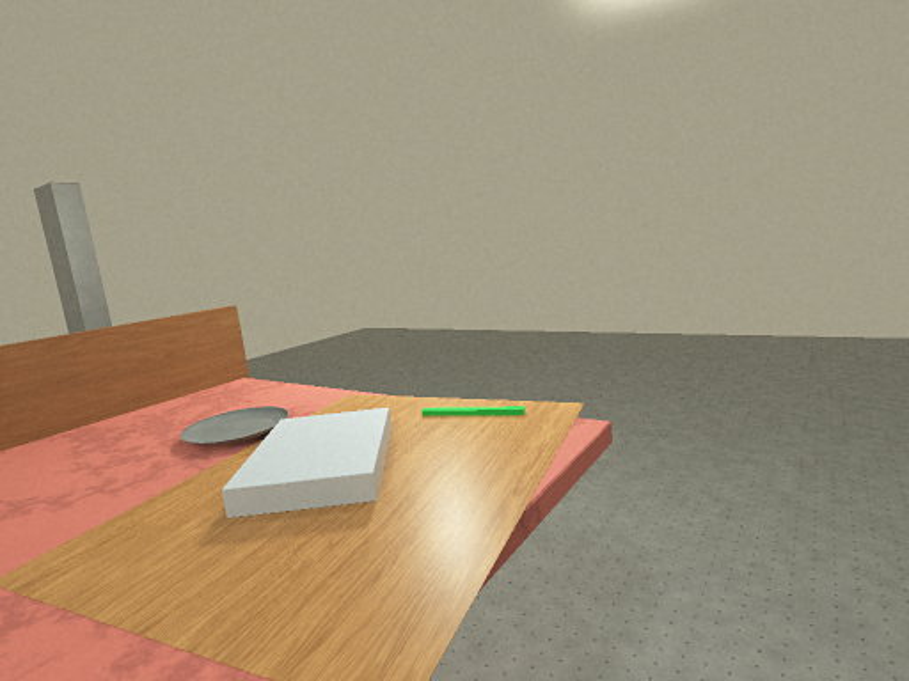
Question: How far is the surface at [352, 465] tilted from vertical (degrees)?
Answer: 89 degrees.

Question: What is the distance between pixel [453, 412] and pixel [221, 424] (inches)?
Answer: 14 inches.

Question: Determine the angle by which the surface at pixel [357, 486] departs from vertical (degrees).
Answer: 0 degrees.

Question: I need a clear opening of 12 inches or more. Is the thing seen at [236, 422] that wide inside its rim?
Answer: Nope.

